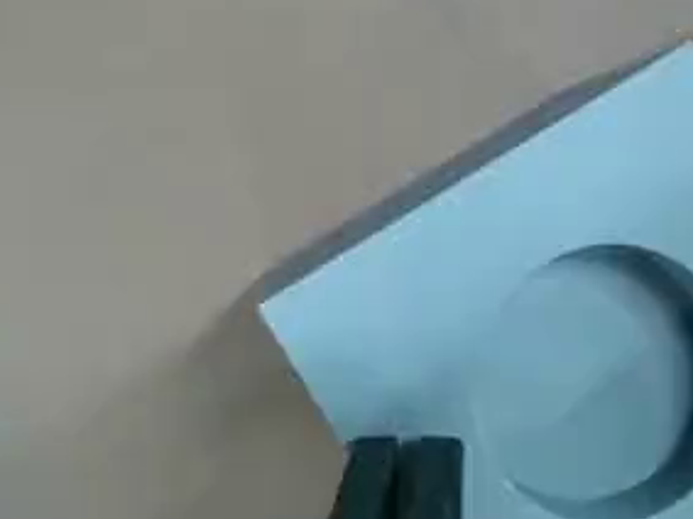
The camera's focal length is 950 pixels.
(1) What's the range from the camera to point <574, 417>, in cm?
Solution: The camera sees point <574, 417> at a depth of 17.2 cm.
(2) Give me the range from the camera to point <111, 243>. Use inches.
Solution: Along the camera's viewing axis, point <111, 243> is 9.2 in out.
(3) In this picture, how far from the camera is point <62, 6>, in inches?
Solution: Seen from the camera, point <62, 6> lies at a depth of 9.0 in.
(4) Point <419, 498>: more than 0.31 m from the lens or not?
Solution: no
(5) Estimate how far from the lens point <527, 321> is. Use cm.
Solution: Along the camera's viewing axis, point <527, 321> is 17.0 cm out.
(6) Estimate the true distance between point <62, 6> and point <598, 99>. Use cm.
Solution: Between point <62, 6> and point <598, 99>, the distance is 13.5 cm.
